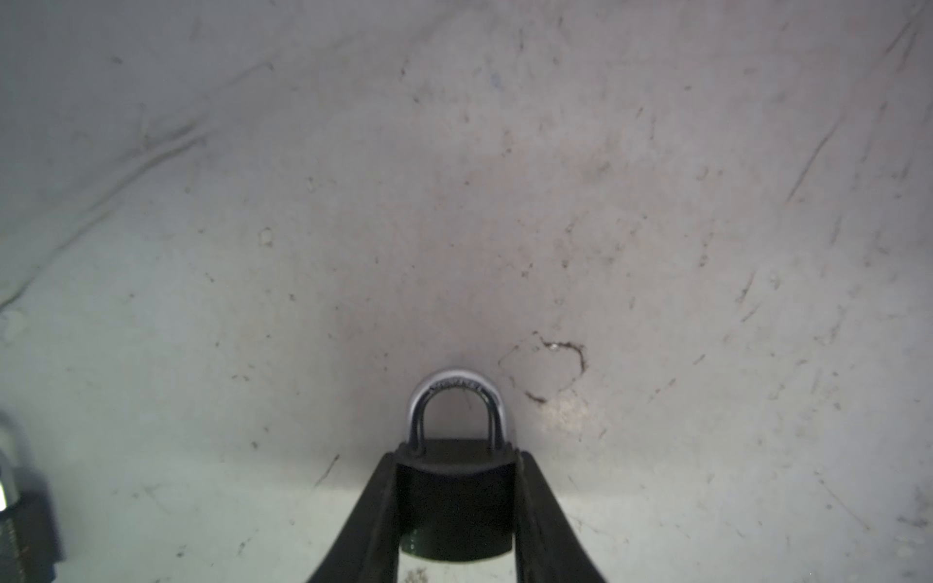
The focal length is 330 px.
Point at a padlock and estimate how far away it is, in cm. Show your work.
Position in the image: (455, 478)
Edge pixels: (397, 463), (515, 468)
Apparent size = sqrt((515 - 397)**2 + (468 - 463)**2) = 118 px
Physical size ~ 3.1 cm
Distance from the camera = focal length * physical size / apparent size = 330 * 3.1 / 118 = 8.7 cm
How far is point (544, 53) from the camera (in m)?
0.079
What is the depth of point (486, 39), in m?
0.078
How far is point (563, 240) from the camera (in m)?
0.088
